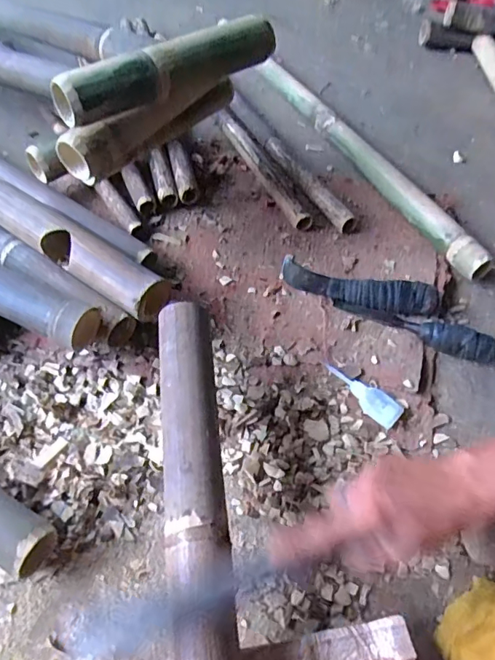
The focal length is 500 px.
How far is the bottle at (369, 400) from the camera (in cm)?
58.5
